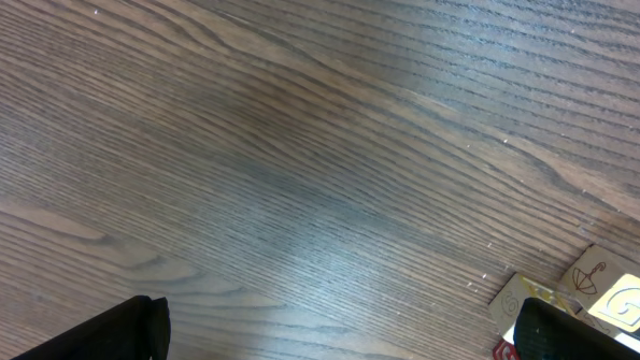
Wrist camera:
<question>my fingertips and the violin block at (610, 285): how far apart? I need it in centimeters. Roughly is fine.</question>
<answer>18 centimeters</answer>
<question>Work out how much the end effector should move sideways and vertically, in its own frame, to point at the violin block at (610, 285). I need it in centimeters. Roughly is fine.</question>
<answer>right 15 centimeters and down 5 centimeters</answer>
